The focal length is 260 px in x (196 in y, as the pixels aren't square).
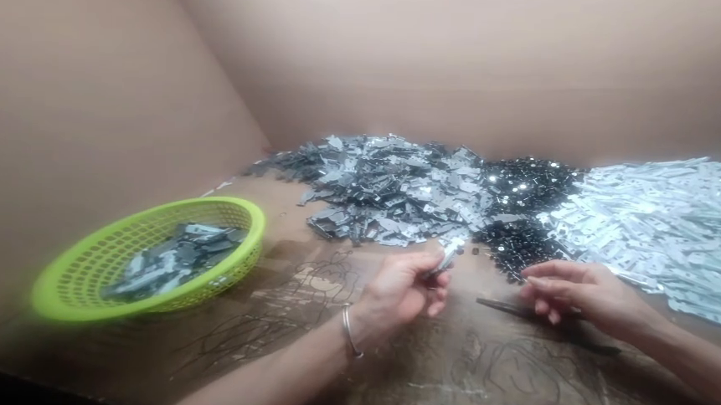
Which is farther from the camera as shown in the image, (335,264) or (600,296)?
(335,264)

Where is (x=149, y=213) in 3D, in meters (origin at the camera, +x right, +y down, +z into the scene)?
(-0.292, 0.022, 0.468)

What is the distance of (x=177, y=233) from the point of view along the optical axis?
1.612ft

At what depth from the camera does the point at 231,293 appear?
1.303 ft

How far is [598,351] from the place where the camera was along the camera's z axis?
0.706ft

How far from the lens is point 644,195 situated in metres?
0.34

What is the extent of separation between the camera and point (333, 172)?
22.06 inches

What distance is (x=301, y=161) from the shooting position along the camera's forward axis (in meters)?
0.66

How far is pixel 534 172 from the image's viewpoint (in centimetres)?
43.7

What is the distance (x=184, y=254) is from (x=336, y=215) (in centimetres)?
21.8

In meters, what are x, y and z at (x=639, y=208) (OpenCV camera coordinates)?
(0.420, 0.012, 0.311)

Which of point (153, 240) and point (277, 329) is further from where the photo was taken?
point (153, 240)

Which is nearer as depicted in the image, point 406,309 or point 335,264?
point 406,309

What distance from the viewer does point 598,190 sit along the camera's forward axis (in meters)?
0.39

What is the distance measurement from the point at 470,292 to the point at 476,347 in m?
0.08

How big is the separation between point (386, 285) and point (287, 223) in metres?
0.31

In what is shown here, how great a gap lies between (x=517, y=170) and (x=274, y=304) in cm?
48.1

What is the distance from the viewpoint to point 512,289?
0.29m

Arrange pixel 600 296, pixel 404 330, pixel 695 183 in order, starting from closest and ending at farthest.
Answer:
pixel 600 296 → pixel 404 330 → pixel 695 183

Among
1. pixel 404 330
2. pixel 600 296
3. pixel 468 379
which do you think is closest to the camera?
pixel 600 296

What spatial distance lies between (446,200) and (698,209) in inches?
15.76

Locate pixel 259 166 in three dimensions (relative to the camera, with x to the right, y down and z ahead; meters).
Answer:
(-0.223, -0.110, 0.694)

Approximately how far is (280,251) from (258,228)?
0.272 feet
